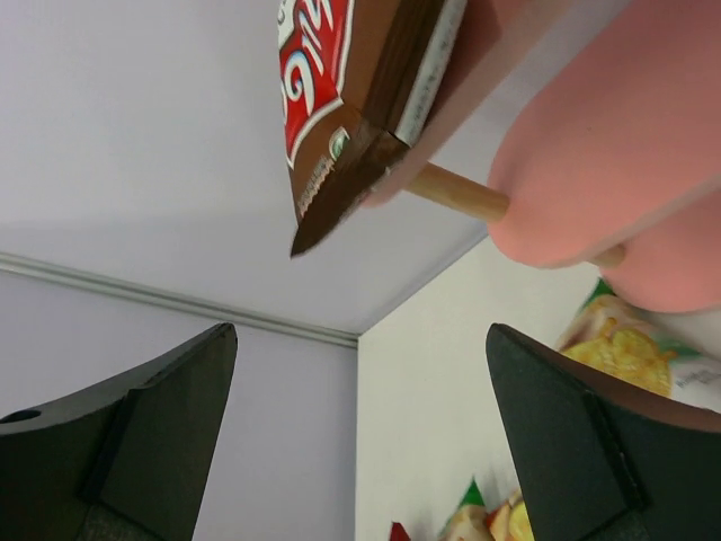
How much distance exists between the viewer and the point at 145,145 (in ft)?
1.95

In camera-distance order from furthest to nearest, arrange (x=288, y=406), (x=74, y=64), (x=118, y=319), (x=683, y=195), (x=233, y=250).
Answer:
(x=288, y=406) > (x=118, y=319) > (x=233, y=250) > (x=74, y=64) > (x=683, y=195)

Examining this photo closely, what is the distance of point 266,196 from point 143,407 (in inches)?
24.52

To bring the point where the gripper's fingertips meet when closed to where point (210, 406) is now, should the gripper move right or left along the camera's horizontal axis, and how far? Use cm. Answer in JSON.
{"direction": "left", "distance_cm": 4.2}

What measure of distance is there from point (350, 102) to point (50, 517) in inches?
7.24

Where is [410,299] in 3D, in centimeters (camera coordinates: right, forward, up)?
(9.5, 91.9, -5.0)

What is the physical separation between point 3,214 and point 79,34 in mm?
417

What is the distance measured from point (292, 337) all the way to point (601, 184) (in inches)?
32.94

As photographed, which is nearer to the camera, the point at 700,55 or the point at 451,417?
the point at 700,55

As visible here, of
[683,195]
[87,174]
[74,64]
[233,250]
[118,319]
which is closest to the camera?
[683,195]

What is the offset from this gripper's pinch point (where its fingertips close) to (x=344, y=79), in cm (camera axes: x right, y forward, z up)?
(-0.8, 5.1, 10.9)

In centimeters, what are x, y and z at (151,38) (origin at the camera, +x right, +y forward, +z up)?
(-23.0, 47.1, 25.5)

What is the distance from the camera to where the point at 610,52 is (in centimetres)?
34.9

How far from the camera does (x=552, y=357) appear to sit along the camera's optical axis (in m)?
0.11

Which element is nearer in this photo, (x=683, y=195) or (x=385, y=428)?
(x=683, y=195)

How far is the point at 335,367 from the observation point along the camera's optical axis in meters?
1.07

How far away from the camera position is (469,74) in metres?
0.20

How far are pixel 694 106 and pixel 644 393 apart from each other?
0.28m

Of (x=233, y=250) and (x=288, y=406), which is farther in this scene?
(x=288, y=406)

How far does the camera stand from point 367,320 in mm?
1037

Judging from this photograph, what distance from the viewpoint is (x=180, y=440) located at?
0.11 meters

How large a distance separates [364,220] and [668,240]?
42.8 centimetres

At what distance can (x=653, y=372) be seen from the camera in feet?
1.22

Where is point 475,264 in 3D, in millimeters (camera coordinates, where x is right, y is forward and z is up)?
(189, 752, 19)

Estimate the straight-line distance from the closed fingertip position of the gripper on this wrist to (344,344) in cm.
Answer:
96.9

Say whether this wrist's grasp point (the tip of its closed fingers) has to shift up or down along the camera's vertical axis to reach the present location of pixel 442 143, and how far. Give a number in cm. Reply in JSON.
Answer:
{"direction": "up", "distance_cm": 9.1}

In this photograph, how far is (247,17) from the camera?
452 mm
